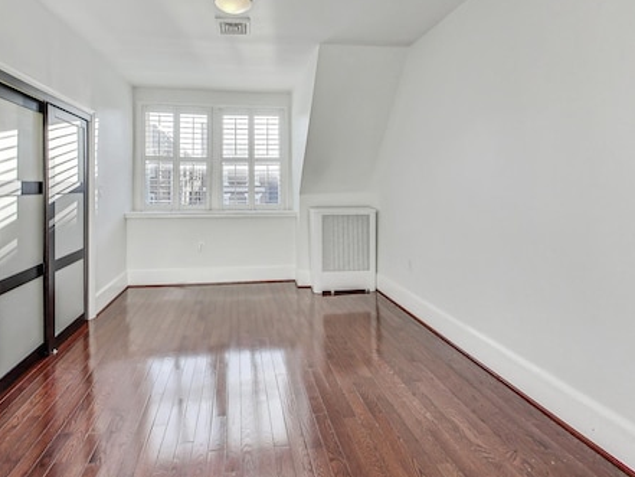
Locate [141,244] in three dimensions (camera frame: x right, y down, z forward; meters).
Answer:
(-2.23, 0.07, 4.70)

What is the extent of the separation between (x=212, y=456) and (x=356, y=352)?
1.45 meters

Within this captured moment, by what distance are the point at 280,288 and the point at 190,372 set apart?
226cm

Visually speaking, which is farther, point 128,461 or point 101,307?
point 101,307

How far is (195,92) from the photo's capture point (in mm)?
4845

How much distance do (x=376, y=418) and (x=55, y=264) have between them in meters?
2.53

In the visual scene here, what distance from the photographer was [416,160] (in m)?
3.67

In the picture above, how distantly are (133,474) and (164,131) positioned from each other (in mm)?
4233

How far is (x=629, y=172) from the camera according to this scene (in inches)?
69.8

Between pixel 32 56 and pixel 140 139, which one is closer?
pixel 32 56

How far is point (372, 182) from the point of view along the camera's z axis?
474 cm

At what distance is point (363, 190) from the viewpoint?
4.82 m

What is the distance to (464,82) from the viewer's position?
113 inches

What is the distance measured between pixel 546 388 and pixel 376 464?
110 cm

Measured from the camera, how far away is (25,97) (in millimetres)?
2324

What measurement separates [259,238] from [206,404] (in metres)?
2.99

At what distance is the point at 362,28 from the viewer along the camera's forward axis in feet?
10.2

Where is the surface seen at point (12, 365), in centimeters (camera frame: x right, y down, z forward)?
(-194, 80, 233)

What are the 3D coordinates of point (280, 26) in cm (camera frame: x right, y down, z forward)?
(-31, -170, 298)

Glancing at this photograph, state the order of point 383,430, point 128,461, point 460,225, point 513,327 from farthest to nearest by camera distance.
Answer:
point 460,225 > point 513,327 > point 383,430 > point 128,461

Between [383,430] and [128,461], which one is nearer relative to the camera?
[128,461]

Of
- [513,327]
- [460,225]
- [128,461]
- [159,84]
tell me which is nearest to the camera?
[128,461]

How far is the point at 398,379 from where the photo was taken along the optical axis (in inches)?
103
